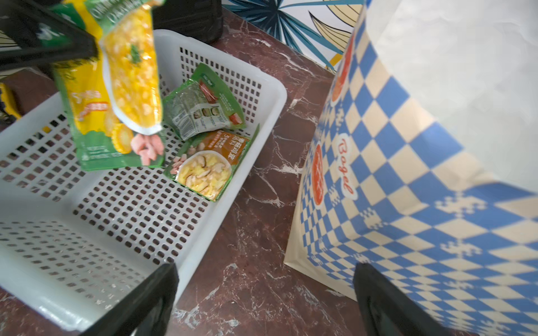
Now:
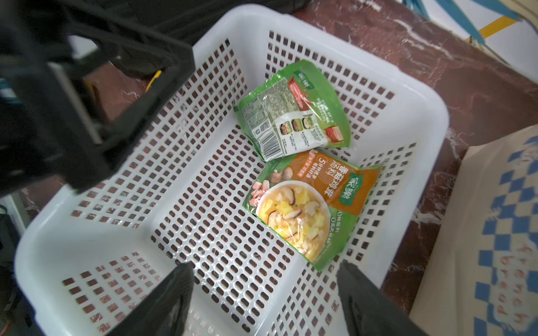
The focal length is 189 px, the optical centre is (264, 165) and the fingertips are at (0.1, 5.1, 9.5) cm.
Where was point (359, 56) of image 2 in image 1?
[238, 63]
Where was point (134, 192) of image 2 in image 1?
[57, 163]
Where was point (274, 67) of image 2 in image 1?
[187, 74]
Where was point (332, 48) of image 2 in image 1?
[222, 58]
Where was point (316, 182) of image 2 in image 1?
[221, 150]
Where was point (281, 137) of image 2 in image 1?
[194, 120]
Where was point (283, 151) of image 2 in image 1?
[196, 130]
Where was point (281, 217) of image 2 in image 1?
[195, 177]
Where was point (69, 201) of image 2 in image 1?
out of view
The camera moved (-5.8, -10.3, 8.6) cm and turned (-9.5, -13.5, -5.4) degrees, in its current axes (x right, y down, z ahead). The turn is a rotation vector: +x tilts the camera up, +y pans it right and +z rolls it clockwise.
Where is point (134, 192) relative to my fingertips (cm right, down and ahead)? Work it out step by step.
Same point in image 1: (57, 163)
Lens distortion: small
Without the rotation = (57, 163) rotated by (9.5, 13.5, 5.4) degrees = (135, 120)
Disparity in y = 120 - 192 = -72 px
Pixels from centre = 120 - 165 = -45 px
Depth = (focal length * move down - pixels from centre * move ahead) / disparity = (189 * (-10.3) - (-45) * 8.6) / (-72) = (-1946.7 - (-387)) / (-72) = -1559.7 / (-72) = 21.7 cm
Right of the camera ~ -14.9 cm
Down from the camera ~ 2.9 cm
From the fingertips = (right, down, depth) - fingertips = (-14.9, 2.9, 21.7) - (0.1, 5.1, 9.5) = (-15.0, -2.2, 12.2) cm
Between the fingers? no
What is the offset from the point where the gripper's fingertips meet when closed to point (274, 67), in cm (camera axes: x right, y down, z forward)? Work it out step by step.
Same point in image 1: (187, 74)
Lens distortion: small
Without the rotation = (187, 74) rotated by (9.5, 13.5, 5.4) degrees = (241, 34)
Disparity in x = 241 - 274 = -33 px
Pixels from centre = 241 - 264 = -23 px
Depth = (focal length * move right - pixels from centre * move ahead) / disparity = (189 * (-5.8) - (-23) * 8.6) / (-33) = (-1096.2 - (-197.8)) / (-33) = -898.4 / (-33) = 27.2 cm
Right of the camera ~ 1.5 cm
Down from the camera ~ -13.2 cm
From the fingertips = (right, down, depth) - fingertips = (1.5, -13.2, 27.2) - (0.1, 5.1, 9.5) = (1.4, -18.3, 17.7) cm
Between the fingers? no
